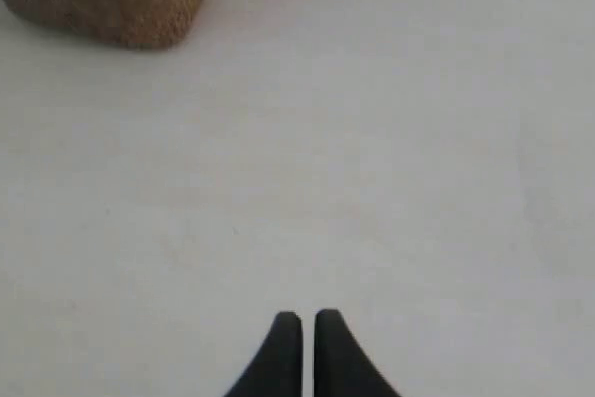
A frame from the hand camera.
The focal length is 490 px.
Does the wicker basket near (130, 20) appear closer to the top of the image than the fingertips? Yes.
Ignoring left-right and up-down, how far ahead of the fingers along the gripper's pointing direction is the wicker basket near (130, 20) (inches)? 13.3 in.
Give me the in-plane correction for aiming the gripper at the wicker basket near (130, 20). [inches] Left by 5.6 in; up by 3.0 in.
